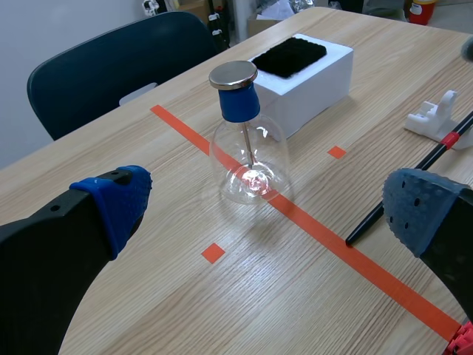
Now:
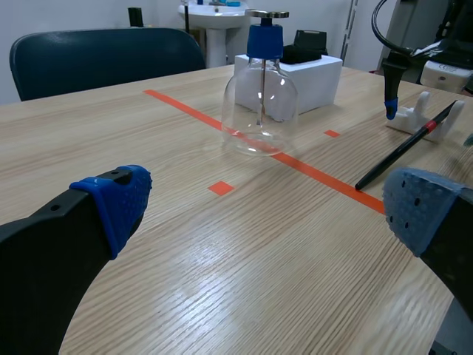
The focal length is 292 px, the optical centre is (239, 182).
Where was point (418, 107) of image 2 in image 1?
[441, 110]
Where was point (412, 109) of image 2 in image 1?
[434, 110]
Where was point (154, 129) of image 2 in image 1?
[157, 171]
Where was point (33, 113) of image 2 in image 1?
[56, 161]
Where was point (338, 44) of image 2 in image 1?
out of view
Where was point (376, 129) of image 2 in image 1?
[391, 136]
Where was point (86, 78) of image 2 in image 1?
[98, 96]
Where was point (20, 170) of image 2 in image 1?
hidden
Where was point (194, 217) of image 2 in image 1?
[186, 294]
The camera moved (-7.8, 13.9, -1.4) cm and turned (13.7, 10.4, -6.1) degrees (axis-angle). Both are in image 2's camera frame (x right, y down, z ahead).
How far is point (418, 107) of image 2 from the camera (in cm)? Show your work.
Match in image 1: (441, 110)
Lens distortion: small
Without the rotation = (441, 110) rotated by (-13.7, -10.4, 6.1) degrees = (370, 201)
Shift in y = 201 - 107 = 94 px
Pixels from centre = 201 - 182 = 19 px
Depth = (focal length * move down - pixels from centre * move ahead) / shift = (292 * 13.9 - 19 * (-1.4)) / 94 = (4058.8 - (-26.6)) / 94 = 4085.4 / 94 = 43.5 cm
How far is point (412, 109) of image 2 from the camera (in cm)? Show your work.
Match in image 1: (434, 110)
Lens distortion: small
Without the rotation = (434, 110) rotated by (-13.7, -10.4, 6.1) degrees = (364, 201)
Shift in y = 201 - 109 = 92 px
Pixels from centre = 201 - 182 = 19 px
Depth = (focal length * move down - pixels from centre * move ahead) / shift = (292 * 13.9 - 19 * (-1.4)) / 92 = (4058.8 - (-26.6)) / 92 = 4085.4 / 92 = 44.4 cm
